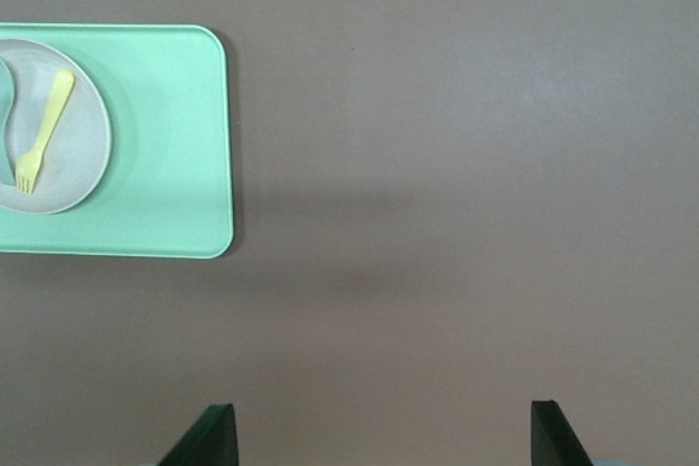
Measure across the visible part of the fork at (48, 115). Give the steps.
Actual size: about 15.7 cm
Edge pixels: (20, 189), (66, 69)
Size in pixels = sqrt((66 - 20)^2 + (189 - 69)^2) = 129 px
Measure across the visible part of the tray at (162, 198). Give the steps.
Actual size: about 26.8 cm
Edge pixels: (116, 25), (116, 254)
Size in pixels = 254 - 25 = 229 px
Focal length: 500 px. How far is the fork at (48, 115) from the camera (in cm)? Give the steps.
Distance from the camera = focal length * actual size / size in pixels = 500 * 15.7 / 129 = 60.9 cm
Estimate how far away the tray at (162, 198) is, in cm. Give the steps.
Distance from the camera = focal length * actual size / size in pixels = 500 * 26.8 / 229 = 58.5 cm
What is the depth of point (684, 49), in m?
0.54
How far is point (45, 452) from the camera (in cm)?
67.0
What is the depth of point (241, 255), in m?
0.61
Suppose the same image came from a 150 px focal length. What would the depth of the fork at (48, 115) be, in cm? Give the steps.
Distance from the camera = focal length * actual size / size in pixels = 150 * 15.7 / 129 = 18.3 cm
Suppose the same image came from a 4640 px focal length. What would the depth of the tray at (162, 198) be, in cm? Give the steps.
Distance from the camera = focal length * actual size / size in pixels = 4640 * 26.8 / 229 = 543.0 cm
